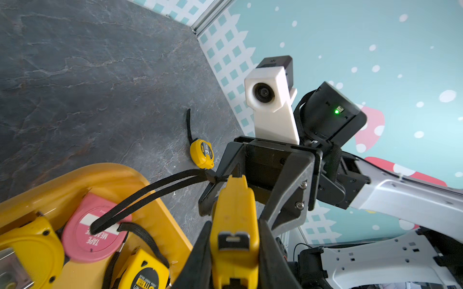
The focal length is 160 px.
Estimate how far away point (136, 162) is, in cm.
26.0
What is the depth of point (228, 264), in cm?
6.8
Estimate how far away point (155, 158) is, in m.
0.289
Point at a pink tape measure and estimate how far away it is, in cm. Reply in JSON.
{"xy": [87, 248], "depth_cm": 16.6}
